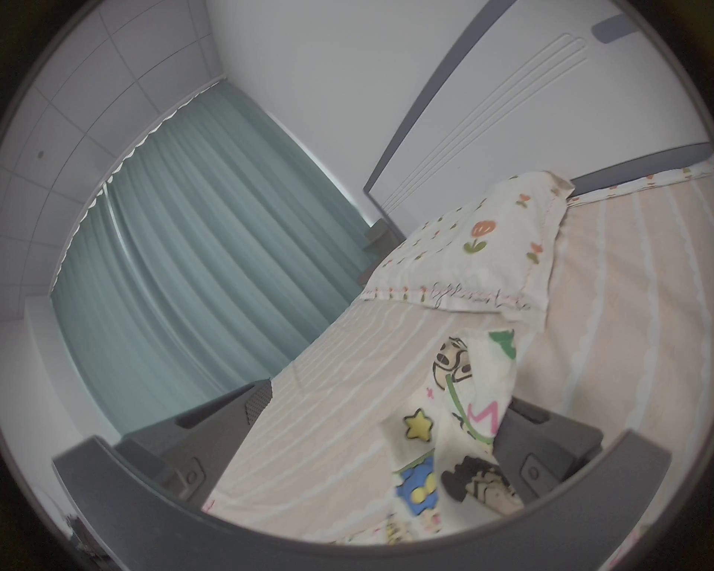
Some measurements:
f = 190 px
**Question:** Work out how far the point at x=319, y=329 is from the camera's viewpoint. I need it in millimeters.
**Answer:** 1332mm

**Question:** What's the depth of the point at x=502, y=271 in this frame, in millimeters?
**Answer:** 224mm

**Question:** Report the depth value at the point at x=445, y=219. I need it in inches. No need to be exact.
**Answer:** 23in

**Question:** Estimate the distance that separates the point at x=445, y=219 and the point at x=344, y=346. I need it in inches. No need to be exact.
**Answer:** 21in

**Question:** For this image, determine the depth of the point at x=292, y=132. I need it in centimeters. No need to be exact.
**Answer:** 118cm

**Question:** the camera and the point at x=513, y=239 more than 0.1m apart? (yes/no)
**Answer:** Yes

